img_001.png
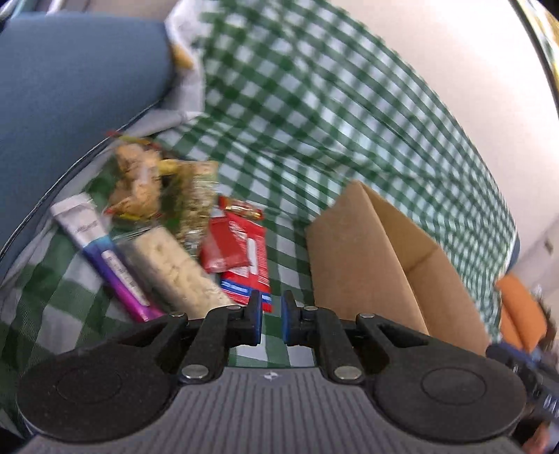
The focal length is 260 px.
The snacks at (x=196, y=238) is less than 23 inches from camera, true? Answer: Yes
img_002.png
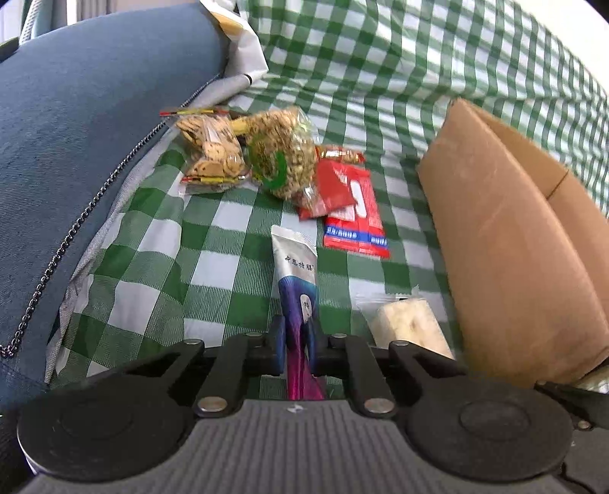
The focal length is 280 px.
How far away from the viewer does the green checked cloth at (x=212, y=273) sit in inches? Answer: Roughly 8.1 inches.
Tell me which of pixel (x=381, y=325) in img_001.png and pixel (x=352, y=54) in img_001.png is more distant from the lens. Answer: Pixel (x=352, y=54) in img_001.png is more distant.
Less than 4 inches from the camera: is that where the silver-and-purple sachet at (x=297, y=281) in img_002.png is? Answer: No
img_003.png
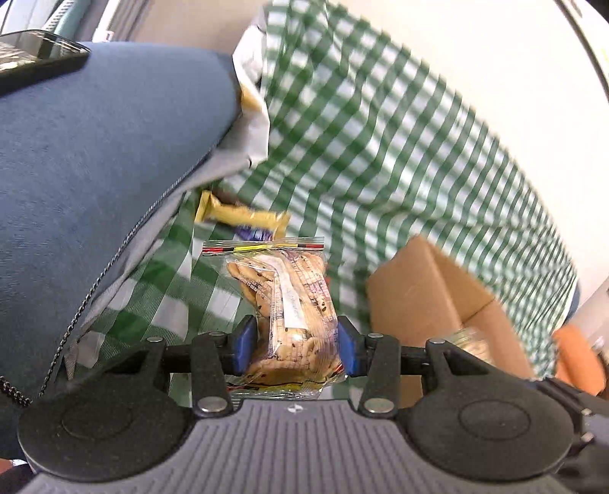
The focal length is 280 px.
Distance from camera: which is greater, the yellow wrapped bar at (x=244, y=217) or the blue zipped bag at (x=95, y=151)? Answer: The yellow wrapped bar is further.
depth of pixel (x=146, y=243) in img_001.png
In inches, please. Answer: Looks like 8.4 inches.
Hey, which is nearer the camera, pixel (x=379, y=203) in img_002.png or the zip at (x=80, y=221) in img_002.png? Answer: Closer: the zip at (x=80, y=221) in img_002.png
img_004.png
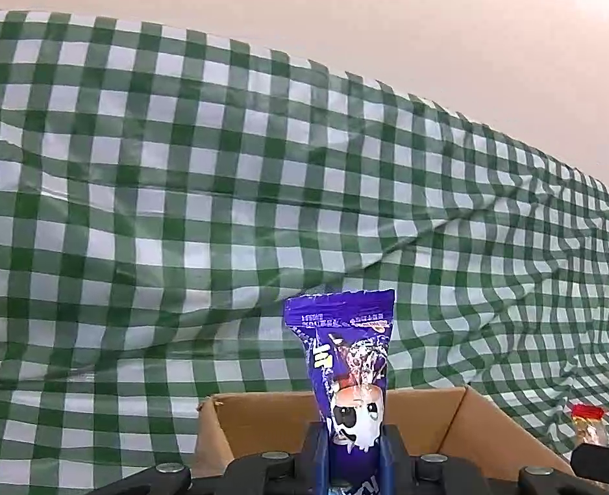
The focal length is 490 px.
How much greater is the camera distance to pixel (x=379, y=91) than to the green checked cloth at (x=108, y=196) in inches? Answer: Pixel (x=379, y=91) is farther by 7.4 inches.
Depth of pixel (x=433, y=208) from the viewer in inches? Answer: Around 29.6 inches.
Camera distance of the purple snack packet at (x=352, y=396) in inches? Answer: Approximately 5.6 inches.
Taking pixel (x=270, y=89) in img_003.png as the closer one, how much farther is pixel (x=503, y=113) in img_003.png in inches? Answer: Approximately 6.6 inches.
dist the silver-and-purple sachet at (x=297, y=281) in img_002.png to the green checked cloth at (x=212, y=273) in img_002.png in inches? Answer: Close to 3.0 inches.
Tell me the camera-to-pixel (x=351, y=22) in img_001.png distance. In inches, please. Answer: The depth is 18.3 inches.
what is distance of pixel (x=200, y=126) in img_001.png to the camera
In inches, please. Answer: 19.0 inches from the camera.
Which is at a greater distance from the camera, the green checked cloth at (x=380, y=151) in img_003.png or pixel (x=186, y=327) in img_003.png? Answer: The farther one is the green checked cloth at (x=380, y=151) in img_003.png.
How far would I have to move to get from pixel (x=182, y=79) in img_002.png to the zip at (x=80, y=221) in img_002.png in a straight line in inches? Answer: Looks like 8.8 inches.
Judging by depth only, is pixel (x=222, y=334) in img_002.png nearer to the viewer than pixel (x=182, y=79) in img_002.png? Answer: Yes
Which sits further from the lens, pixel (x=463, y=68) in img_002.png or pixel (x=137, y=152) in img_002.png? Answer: Farther: pixel (x=463, y=68) in img_002.png
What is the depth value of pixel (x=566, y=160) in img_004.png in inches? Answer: Approximately 43.7 inches.
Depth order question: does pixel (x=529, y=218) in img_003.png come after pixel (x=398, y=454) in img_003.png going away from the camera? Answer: Yes
